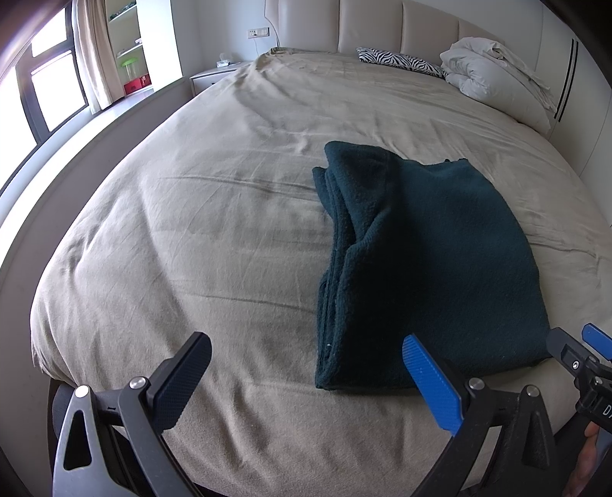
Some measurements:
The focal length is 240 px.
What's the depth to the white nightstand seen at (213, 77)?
137.6 cm

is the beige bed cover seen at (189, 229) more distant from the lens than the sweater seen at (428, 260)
Yep

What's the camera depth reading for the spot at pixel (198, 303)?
17.0 cm

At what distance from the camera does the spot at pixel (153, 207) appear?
24.2 cm

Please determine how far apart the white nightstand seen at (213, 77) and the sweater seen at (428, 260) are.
197.3 cm

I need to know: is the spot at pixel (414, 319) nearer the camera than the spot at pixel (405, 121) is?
Yep

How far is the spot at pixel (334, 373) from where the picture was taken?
12.5 cm

